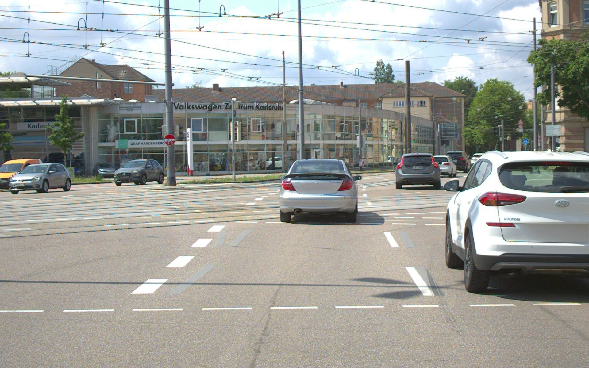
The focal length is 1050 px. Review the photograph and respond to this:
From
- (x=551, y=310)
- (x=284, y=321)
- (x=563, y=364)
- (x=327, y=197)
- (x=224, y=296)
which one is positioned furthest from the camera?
(x=327, y=197)

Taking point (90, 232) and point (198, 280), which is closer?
point (198, 280)

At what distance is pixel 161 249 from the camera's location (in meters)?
17.4

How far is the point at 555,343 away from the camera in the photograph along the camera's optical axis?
8929mm

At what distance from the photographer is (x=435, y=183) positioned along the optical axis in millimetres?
41888

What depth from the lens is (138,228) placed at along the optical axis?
2109cm

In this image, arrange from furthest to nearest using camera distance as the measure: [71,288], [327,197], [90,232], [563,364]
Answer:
1. [327,197]
2. [90,232]
3. [71,288]
4. [563,364]

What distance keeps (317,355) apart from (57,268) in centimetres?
720

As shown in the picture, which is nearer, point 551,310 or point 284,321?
point 284,321

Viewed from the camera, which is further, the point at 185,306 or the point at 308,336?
the point at 185,306

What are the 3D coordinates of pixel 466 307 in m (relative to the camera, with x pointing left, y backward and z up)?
(-1.80, -10.89, -1.31)

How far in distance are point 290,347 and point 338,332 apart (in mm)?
819

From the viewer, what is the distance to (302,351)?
8.48 m

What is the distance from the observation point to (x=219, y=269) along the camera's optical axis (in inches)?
572

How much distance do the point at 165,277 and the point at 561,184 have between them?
5328 mm

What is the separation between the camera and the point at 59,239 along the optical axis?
19061mm

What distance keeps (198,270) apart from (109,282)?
1.77 m

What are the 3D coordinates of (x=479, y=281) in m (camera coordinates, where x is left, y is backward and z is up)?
(-2.11, -11.85, -1.13)

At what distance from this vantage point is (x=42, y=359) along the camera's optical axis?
8019 millimetres

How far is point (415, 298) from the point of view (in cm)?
1170

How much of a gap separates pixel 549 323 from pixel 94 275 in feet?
21.0

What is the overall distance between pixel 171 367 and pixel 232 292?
453 cm

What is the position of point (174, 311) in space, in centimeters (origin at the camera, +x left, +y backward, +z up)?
(121, -1073, -133)
